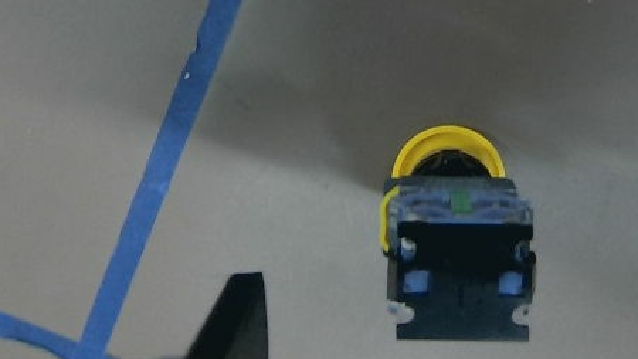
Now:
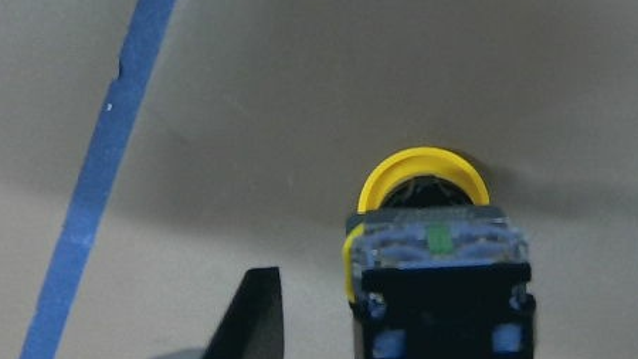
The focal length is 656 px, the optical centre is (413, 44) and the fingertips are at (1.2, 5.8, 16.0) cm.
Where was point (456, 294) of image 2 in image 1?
[471, 246]
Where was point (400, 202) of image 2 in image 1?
[429, 170]
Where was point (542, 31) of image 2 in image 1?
[560, 32]
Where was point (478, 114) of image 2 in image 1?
[499, 98]
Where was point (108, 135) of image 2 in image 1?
[185, 99]
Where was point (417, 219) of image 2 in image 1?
[443, 185]
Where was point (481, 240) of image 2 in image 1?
[495, 205]
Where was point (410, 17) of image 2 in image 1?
[445, 13]
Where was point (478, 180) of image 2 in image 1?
[496, 156]
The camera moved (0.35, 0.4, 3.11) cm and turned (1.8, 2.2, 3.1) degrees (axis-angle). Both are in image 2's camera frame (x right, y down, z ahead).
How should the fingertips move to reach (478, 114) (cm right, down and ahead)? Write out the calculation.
Match in image 1: (499, 98)
Lens distortion: small
With the camera's turn undone = (499, 98) rotated by (-1.8, -2.2, -3.1) degrees = (477, 114)
Shift in x = 477 - 478 = -1 px, too small to triangulate
Depth ~ 20.2 cm
Right of the camera = (x - centre x) * depth / focal length = (478 - 413) * 20.2 / 656 = 2.0 cm
Down from the camera = (y - centre y) * depth / focal length = (114 - 44) * 20.2 / 656 = 2.2 cm
From the fingertips = (right, down, depth) - fingertips = (2.0, 2.2, 20.2) - (1.2, 5.8, 16.0) = (0.8, -3.6, 4.2) cm
Is that point where the fingertips would close? no
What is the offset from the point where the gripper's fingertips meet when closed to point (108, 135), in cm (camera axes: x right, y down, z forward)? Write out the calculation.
Match in image 1: (185, 99)
Lens distortion: small
With the camera's turn undone = (185, 99) rotated by (-1.8, -2.2, -3.1) degrees = (159, 134)
Shift in x = 159 - 108 = 51 px
Pixels from centre = 159 - 413 = -254 px
Depth = (focal length * move right - pixels from centre * move ahead) / shift = (656 * 0.35 - (-254) * 3.11) / 51 = (229.6 - (-789.94)) / 51 = 1019.54 / 51 = 20.0 cm
Right of the camera = (x - centre x) * depth / focal length = (108 - 413) * 20.0 / 656 = -9.3 cm
Down from the camera = (y - centre y) * depth / focal length = (135 - 44) * 20.0 / 656 = 2.8 cm
From the fingertips = (right, down, depth) - fingertips = (-9.3, 2.8, 20.0) - (1.2, 5.8, 16.0) = (-10.5, -3.0, 4.0) cm
Is that point where the fingertips would close? no
